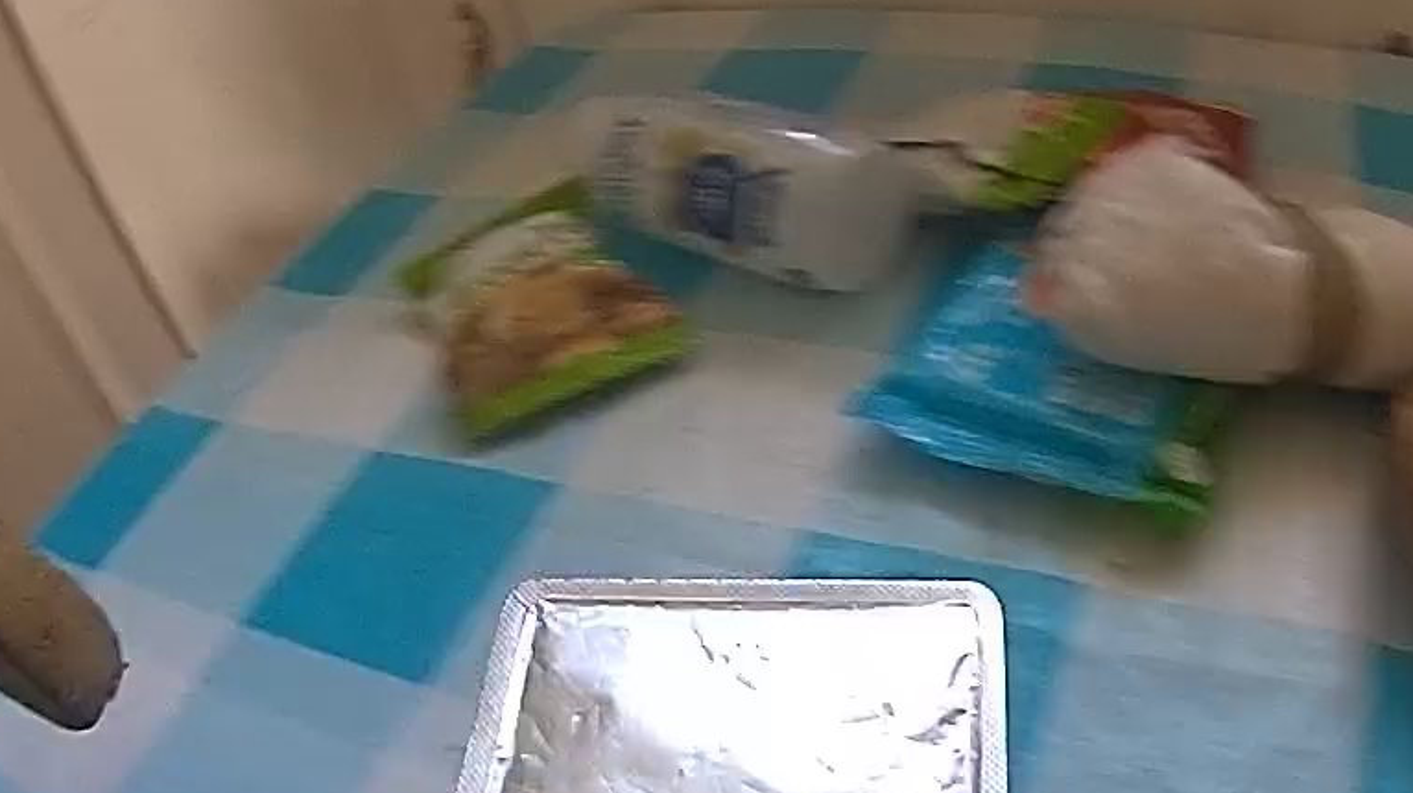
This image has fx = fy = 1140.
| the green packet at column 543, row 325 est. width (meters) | 0.049 |
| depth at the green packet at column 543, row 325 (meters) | 0.264 |
